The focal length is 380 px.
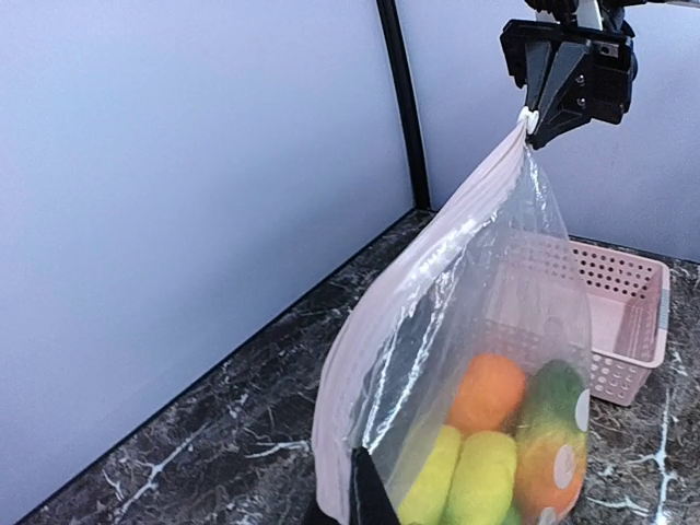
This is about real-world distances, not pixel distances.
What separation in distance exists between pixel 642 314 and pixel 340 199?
568 mm

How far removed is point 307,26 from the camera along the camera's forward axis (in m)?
0.58

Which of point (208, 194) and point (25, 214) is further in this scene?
point (208, 194)

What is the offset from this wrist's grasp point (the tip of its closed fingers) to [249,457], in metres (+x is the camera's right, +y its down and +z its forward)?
(-0.113, 0.181, 0.314)

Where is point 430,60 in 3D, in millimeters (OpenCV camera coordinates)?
(195, -445, 725)

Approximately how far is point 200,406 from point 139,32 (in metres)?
0.53

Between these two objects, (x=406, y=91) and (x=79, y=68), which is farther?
(x=406, y=91)

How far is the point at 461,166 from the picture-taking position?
2.682 feet

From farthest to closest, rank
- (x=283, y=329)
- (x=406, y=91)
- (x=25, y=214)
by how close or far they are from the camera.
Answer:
(x=406, y=91), (x=283, y=329), (x=25, y=214)

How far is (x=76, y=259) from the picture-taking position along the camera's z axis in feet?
1.31

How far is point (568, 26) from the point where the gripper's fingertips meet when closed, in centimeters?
28.6

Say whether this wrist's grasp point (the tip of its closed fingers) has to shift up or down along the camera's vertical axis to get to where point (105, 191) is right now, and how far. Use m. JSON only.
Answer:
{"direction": "up", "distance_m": 0.148}

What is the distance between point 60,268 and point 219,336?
0.28m

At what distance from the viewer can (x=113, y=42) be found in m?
0.37

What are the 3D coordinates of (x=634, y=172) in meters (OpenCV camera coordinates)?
(0.555, -0.173, 0.543)

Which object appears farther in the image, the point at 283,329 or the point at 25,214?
the point at 283,329

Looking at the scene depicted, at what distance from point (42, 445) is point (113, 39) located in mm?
571

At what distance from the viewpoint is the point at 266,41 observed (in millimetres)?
535

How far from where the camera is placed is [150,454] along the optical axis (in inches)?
16.80

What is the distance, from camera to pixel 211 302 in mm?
565

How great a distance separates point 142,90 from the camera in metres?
0.42

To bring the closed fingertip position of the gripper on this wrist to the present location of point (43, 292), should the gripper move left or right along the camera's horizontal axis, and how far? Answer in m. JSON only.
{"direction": "left", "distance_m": 0.381}

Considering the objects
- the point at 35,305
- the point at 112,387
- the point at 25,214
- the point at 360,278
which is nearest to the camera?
the point at 25,214

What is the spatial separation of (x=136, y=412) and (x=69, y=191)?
339 millimetres

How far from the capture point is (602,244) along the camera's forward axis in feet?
1.96

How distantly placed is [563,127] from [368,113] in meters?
0.57

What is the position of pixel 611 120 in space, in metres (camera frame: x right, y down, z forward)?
(0.197, -0.104, 0.209)
